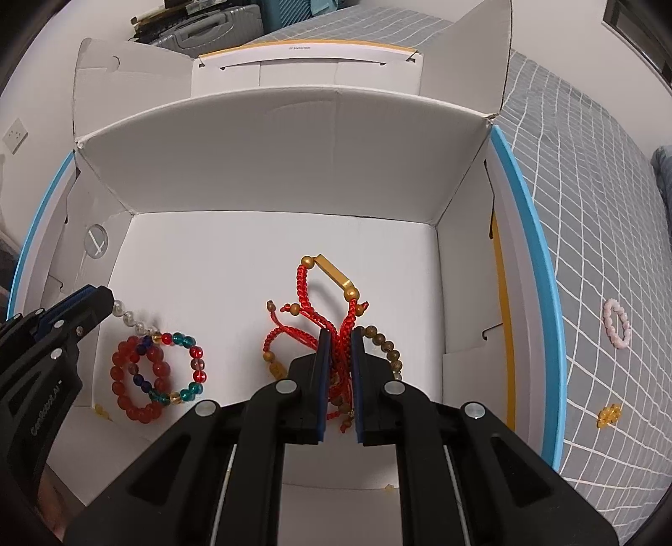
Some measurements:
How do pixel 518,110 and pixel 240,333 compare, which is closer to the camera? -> Pixel 240,333
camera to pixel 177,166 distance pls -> About 6.4 inches
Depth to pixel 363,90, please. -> About 4.5 inches
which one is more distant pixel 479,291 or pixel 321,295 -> Pixel 321,295
